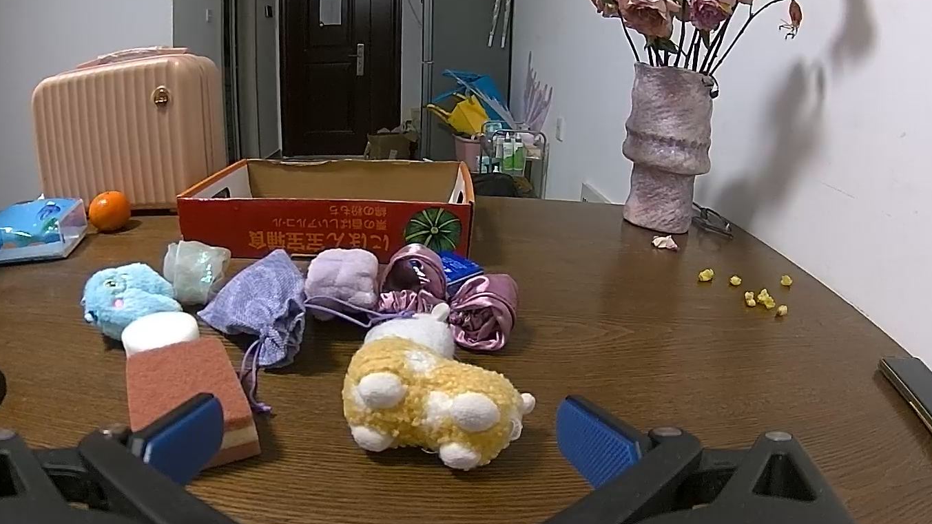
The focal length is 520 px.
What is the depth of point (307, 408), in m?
0.322
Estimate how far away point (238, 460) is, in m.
0.274
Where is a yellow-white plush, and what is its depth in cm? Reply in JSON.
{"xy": [431, 397], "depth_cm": 26.4}
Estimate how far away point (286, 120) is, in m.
4.846
